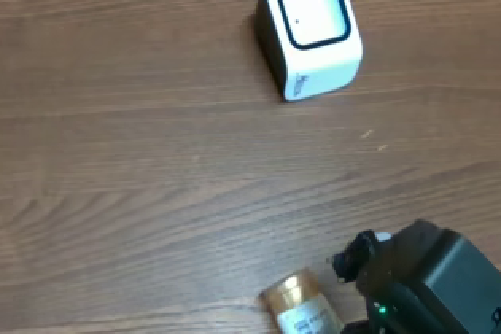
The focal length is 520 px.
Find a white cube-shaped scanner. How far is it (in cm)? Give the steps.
Location: (307, 31)
Opposite edges: (258, 40), (351, 13)
Apparent size = √((351 − 258)² + (40 − 13)²) = 97 px
Physical size ≈ 10.5 cm
Distance = focal length × physical size ÷ apparent size = 520 × 10.5 ÷ 97 = 56.3 cm
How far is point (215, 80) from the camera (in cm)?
57.3
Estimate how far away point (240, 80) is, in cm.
57.9
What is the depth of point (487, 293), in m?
0.26
